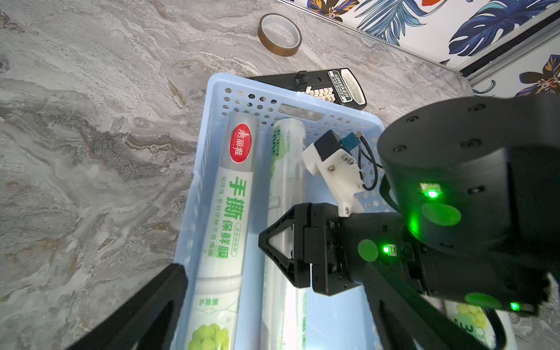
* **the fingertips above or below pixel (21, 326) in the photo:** Above.
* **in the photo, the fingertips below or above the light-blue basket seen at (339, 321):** Above.
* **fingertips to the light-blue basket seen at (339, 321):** 0.23 meters.
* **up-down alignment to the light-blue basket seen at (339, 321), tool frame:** 0.20 meters down.
